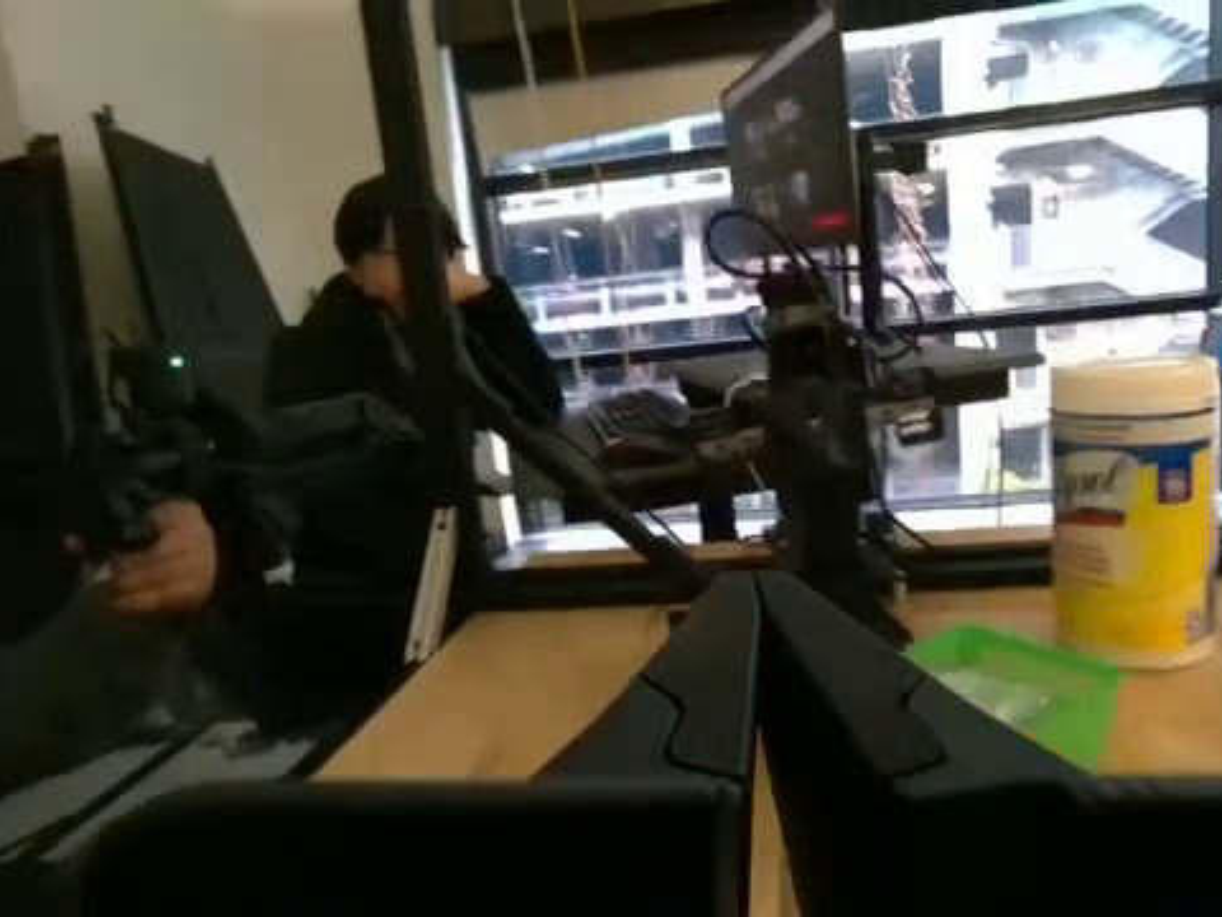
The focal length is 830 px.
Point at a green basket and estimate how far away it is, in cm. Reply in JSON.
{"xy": [1062, 683], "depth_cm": 49.3}
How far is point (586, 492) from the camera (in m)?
0.823
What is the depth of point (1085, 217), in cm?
354.3
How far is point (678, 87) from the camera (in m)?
3.665
